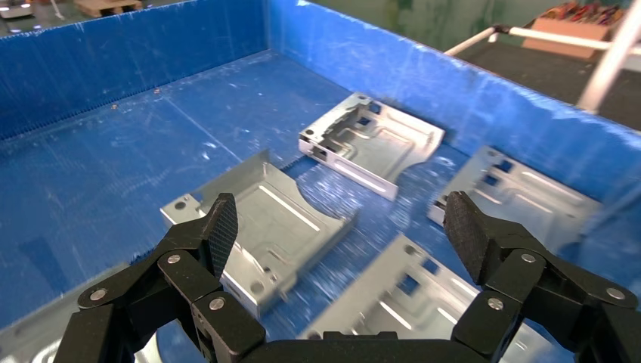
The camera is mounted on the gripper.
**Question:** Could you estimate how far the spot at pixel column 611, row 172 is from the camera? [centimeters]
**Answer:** 28 centimeters

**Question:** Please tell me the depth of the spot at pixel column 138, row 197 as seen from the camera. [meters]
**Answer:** 0.29 meters

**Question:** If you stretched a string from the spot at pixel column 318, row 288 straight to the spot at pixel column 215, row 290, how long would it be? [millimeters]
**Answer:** 163 millimeters

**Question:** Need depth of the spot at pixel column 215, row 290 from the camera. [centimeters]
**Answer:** 9 centimeters

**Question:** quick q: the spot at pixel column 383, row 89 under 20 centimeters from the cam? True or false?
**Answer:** False

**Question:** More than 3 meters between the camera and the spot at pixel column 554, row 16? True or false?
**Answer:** False

